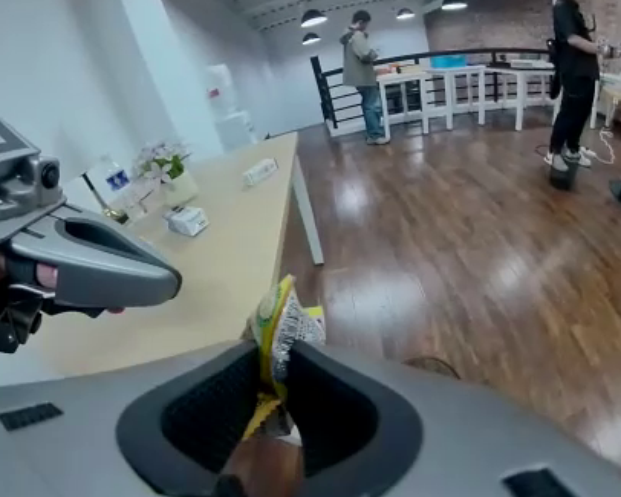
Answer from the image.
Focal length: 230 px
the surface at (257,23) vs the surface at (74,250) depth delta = 376 cm
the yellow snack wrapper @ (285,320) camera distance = 10 cm
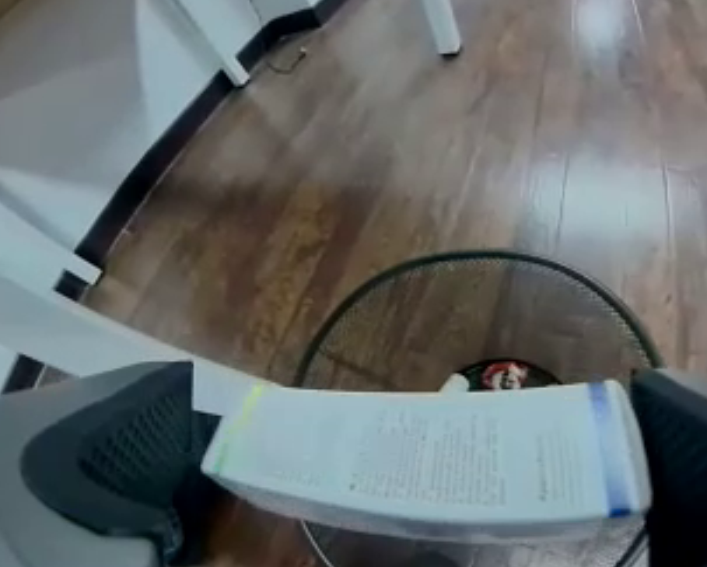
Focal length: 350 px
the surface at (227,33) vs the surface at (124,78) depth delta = 22 cm
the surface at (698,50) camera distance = 43 cm
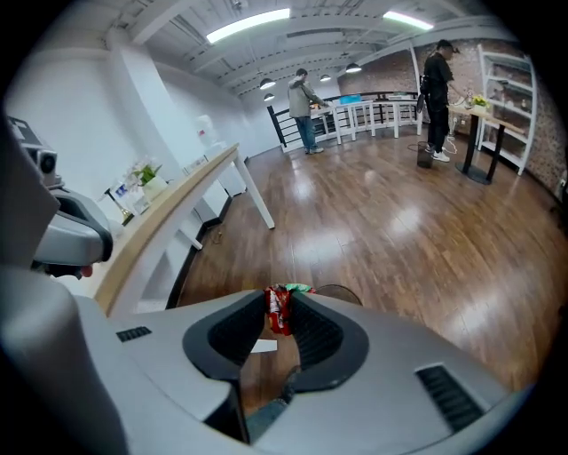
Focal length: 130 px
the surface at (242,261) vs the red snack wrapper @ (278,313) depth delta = 96 cm
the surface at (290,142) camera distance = 309 cm
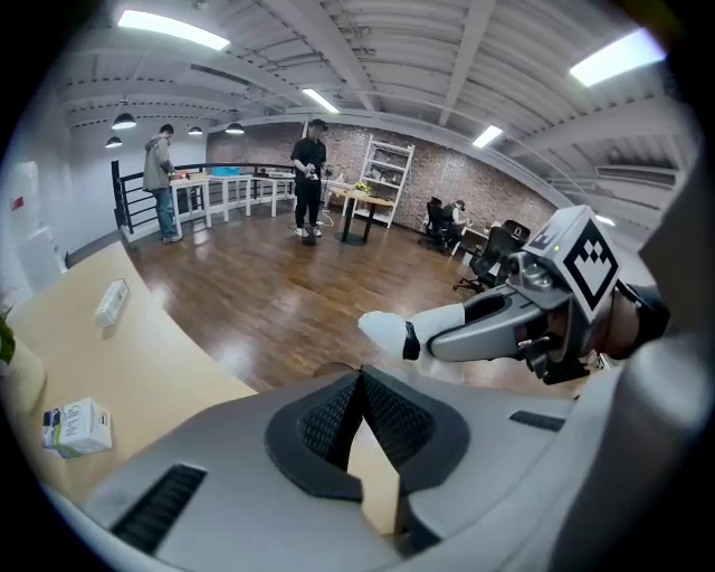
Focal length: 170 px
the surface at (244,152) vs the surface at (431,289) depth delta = 202 cm
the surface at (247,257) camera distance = 166 cm
